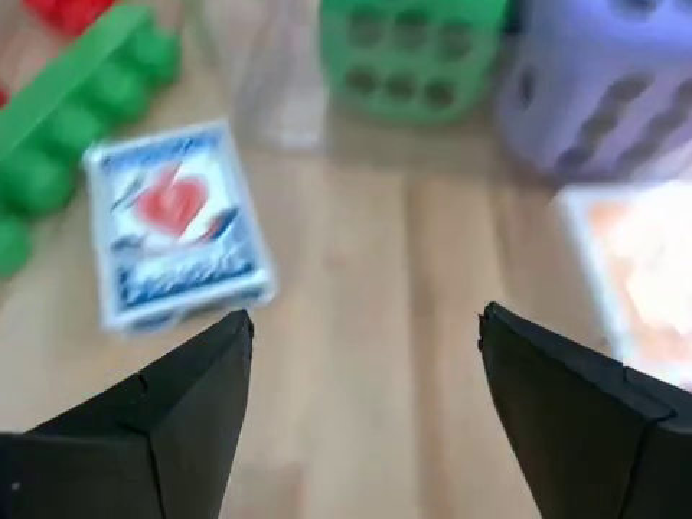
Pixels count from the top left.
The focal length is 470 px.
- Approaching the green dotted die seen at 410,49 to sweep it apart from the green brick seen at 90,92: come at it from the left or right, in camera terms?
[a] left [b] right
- [a]
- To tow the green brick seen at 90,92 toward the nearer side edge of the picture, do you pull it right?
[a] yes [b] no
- [b]
